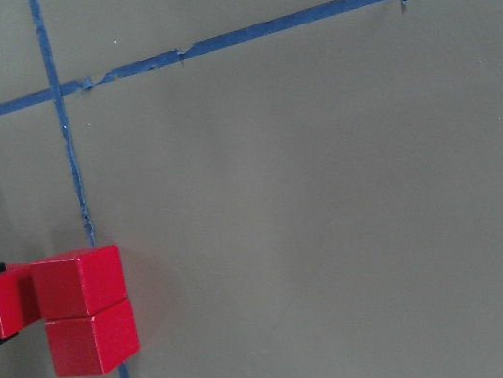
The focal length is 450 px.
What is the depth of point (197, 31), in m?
0.36
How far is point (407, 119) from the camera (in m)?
0.33
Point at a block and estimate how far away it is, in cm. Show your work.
Location: (88, 346)
Opposite edges: (87, 317), (102, 373)
Apparent size = sqrt((102 - 87)^2 + (373 - 317)^2) = 58 px
True size ≈ 4.7 cm
Distance from the camera = focal length * true size / apparent size = 450 * 4.7 / 58 = 36.5 cm
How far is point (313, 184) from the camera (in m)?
0.36
